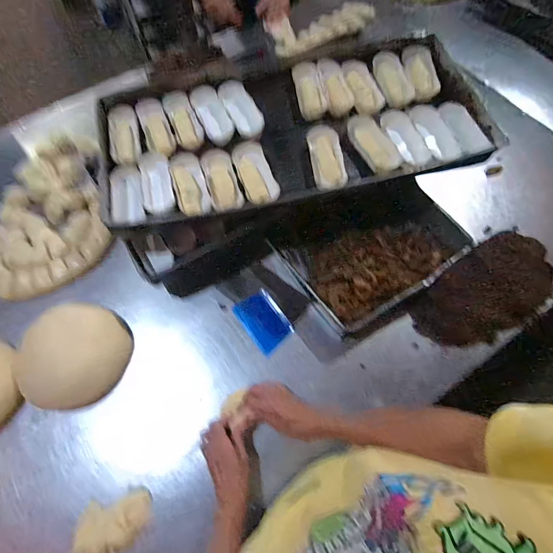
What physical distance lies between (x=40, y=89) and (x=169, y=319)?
3.001 ft

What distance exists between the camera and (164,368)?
699 millimetres

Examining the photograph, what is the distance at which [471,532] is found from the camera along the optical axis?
0.753 feet

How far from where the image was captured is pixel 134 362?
694 mm

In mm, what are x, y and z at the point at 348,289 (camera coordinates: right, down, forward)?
(150, 26, 732)

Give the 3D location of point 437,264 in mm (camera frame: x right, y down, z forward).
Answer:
(327, -25, 715)

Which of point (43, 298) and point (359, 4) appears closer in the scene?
point (43, 298)

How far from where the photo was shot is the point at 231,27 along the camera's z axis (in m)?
1.030

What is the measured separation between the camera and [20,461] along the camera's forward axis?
601mm

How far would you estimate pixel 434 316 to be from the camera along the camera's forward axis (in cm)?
72.0

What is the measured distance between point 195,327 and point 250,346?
125 millimetres

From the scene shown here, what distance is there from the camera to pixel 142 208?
66.0 cm

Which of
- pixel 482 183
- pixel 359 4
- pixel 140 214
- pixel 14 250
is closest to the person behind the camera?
pixel 140 214

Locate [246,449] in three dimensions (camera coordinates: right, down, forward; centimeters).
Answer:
(-5.3, 29.2, 57.7)

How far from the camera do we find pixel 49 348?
0.644 m

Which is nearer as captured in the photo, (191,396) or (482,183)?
(191,396)

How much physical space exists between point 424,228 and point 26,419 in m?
0.878

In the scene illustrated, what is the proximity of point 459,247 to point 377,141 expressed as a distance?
281 mm

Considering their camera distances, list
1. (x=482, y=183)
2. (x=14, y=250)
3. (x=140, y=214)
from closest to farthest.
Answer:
(x=140, y=214) → (x=14, y=250) → (x=482, y=183)

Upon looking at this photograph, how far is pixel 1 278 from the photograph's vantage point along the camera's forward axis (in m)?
0.703

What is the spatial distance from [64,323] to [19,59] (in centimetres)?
87.0

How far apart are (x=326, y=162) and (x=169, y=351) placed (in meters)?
0.516

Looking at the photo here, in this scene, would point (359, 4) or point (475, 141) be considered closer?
point (475, 141)
